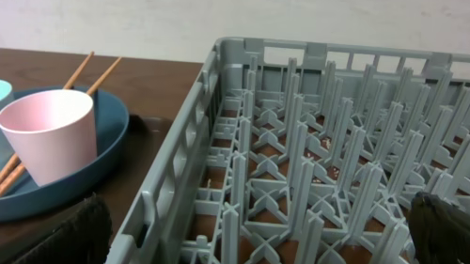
Input: Does a leftward nudge carry the dark blue plate @ (x=28, y=199) toward the centre or away from the centre of the image?
(A) toward the centre (B) away from the centre
Output: B
Input: Could a small leftward step, from the camera's view, help line the gripper up with the pale pink cup?
(A) yes (B) no
Output: A
